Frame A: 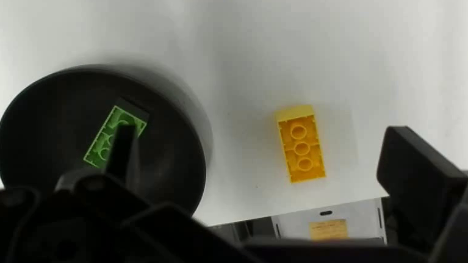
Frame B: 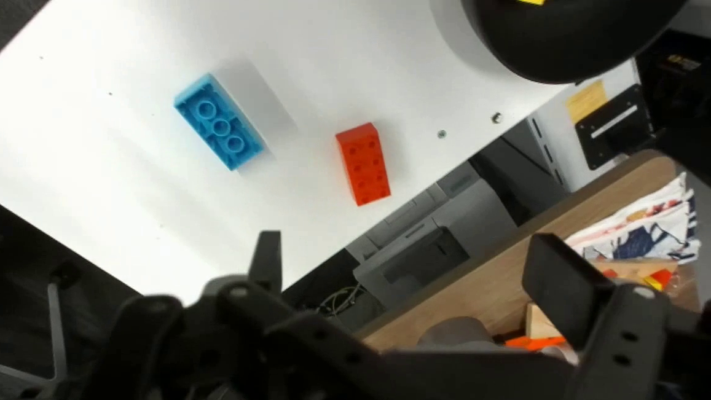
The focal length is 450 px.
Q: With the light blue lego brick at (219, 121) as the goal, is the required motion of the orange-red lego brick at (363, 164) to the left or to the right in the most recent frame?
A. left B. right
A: A
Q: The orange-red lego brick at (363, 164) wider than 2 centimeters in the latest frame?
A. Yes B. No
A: A
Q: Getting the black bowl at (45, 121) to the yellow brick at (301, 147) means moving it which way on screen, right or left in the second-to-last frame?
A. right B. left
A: A
